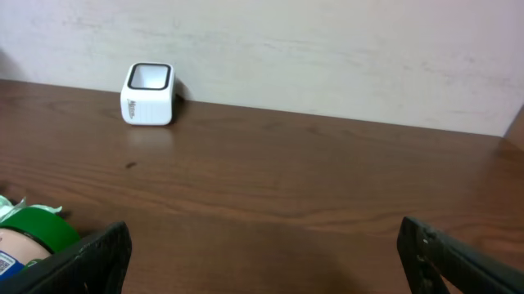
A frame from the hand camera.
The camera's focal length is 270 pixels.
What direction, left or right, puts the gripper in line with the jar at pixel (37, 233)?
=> Left.
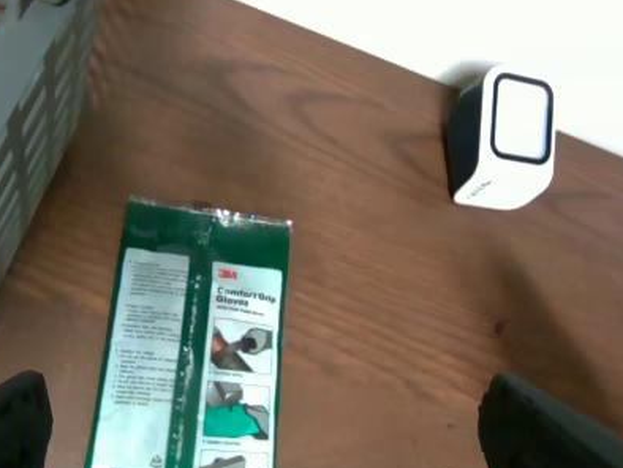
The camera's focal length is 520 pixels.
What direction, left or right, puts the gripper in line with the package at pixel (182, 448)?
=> Left.
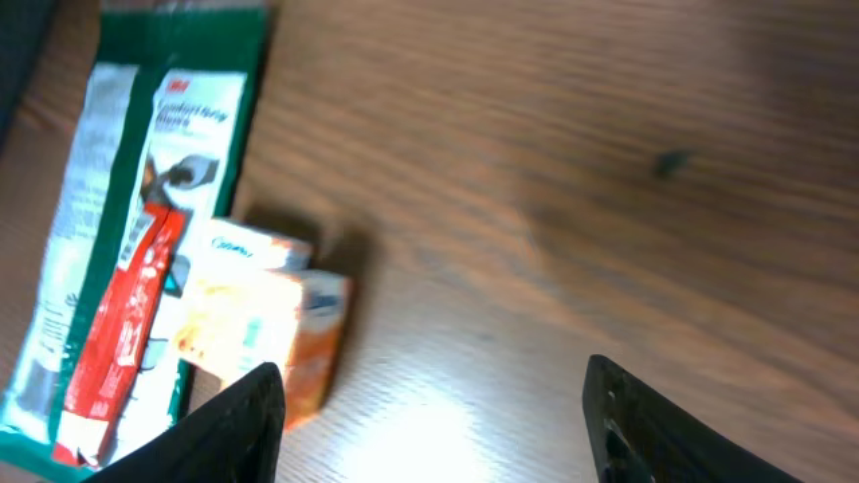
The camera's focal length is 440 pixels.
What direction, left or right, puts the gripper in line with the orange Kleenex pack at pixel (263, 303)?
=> Left.
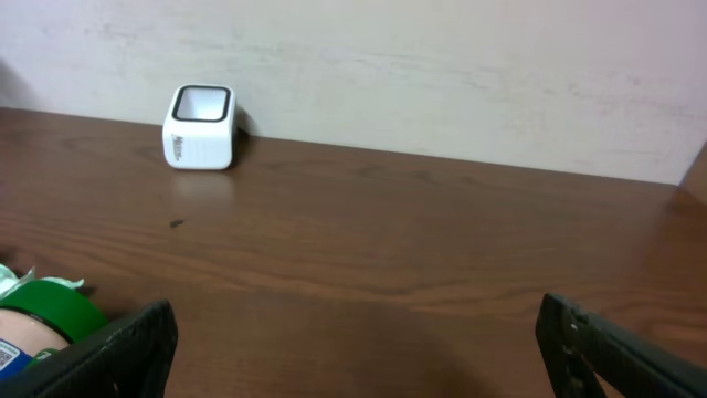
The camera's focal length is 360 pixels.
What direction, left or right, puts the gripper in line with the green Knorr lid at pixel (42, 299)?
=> Left.
